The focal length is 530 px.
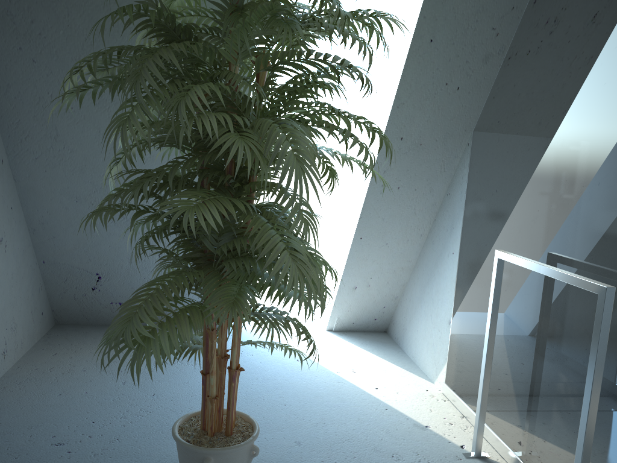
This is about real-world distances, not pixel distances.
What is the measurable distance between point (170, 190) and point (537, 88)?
1.48m

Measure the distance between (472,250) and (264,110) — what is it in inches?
55.6

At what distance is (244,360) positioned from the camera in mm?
3073

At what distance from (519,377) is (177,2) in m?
1.90

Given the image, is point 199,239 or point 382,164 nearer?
point 199,239

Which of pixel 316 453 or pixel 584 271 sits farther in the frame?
pixel 316 453

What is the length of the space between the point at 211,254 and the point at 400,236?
171 cm

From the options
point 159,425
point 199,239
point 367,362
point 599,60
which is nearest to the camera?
point 199,239

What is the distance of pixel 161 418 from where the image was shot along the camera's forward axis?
91.6 inches

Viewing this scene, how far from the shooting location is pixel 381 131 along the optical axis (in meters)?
1.58

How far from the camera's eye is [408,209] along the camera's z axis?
299 cm

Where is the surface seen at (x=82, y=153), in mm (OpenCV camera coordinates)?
(-1084, -374, 2560)

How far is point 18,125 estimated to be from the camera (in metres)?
2.43

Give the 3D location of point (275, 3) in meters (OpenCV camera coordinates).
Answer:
(-0.09, -0.59, 1.40)

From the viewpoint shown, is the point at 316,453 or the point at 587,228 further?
the point at 316,453

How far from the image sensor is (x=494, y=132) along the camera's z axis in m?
2.43

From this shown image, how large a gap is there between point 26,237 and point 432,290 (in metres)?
2.24

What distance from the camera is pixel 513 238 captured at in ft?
7.29

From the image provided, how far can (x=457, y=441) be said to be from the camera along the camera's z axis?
2.31 metres

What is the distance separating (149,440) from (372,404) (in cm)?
106

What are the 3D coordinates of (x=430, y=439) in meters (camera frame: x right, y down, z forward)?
(0.53, 0.90, 2.32)

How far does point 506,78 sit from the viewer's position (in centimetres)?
235

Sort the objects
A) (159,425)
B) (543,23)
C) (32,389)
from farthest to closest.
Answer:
(32,389), (159,425), (543,23)
